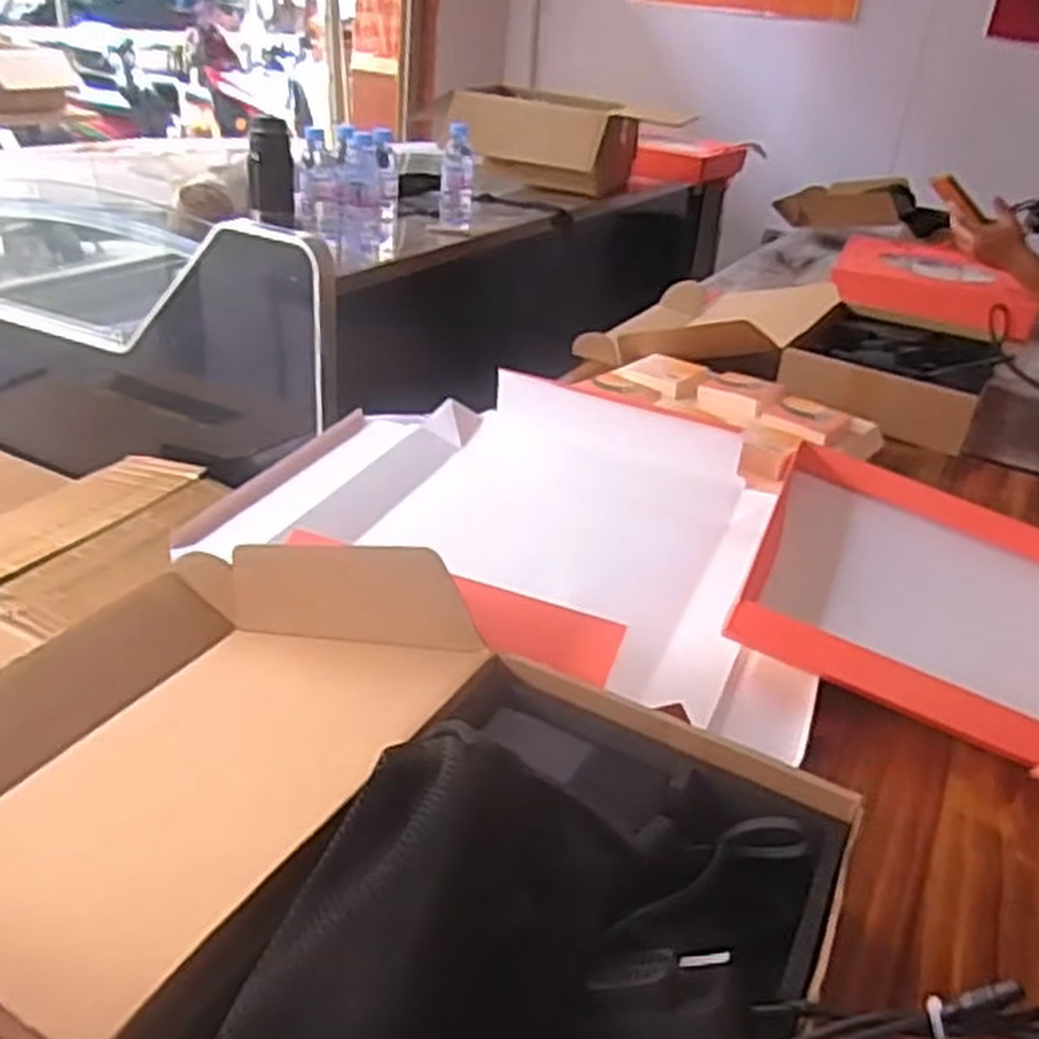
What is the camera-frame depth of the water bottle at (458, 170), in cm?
187.2
